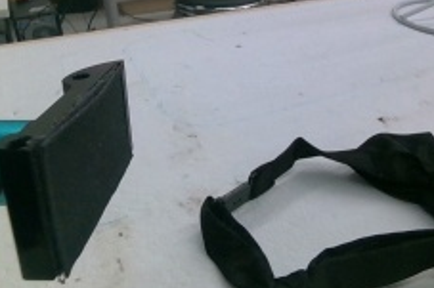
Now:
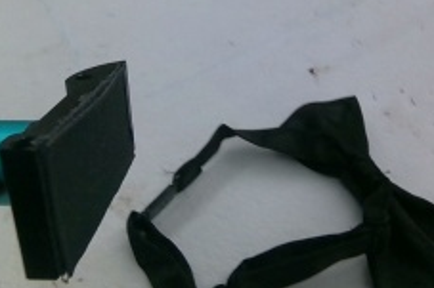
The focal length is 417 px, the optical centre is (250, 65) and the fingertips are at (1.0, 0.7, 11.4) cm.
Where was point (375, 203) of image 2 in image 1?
out of view
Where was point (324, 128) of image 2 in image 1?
[401, 149]
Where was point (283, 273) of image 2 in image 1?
[370, 267]
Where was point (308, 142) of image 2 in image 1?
[386, 160]
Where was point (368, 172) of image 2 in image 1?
out of view
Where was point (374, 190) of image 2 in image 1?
out of view
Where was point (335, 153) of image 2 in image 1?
[415, 172]
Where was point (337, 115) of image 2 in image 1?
[413, 143]
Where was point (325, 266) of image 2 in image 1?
[413, 272]
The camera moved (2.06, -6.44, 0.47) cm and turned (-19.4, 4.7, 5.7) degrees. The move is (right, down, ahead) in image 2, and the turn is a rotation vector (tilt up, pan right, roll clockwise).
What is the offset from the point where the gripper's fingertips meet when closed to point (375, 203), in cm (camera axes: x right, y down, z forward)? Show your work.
Match in image 1: out of view, so can't triangulate
Depth ≈ 17.3 cm
Right of the camera = (x − centre x) × depth ÷ focal length = (375 − 250) × 17.3 ÷ 417 = 5.2 cm
Down from the camera = (y − centre y) × depth ÷ focal length = (203 − 65) × 17.3 ÷ 417 = 5.7 cm
From the fingertips = (right, down, depth) − fingertips = (5.2, 5.7, 17.3) − (1.0, 0.7, 11.4) = (4.2, 5.0, 5.9) cm
Between the fingers? no
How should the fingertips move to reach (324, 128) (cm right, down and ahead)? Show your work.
Match in image 1: (401, 149)
Lens distortion: small
Corrected for the turn = (401, 149) rotated by (19.4, -4.7, -5.7) degrees = (363, -7)
Parallax in y = -7 − 128 = -135 px
Pixels from centre = -7 − 65 = -72 px
Depth = (focal length × move down − pixels from centre × move ahead) ÷ parallax = (417 × (-6.44) − (-72) × 0.47) ÷ (-135) = (-2685.48 − (-33.84)) ÷ (-135) = -2651.64 ÷ (-135) = 19.6 cm
Right of the camera = (x − centre x) × depth ÷ focal length = (324 − 250) × 19.6 ÷ 417 = 3.5 cm
Down from the camera = (y − centre y) × depth ÷ focal length = (128 − 65) × 19.6 ÷ 417 = 3.0 cm
From the fingertips = (right, down, depth) − fingertips = (3.5, 3.0, 19.6) − (1.0, 0.7, 11.4) = (2.5, 2.3, 8.2) cm
Between the fingers? no
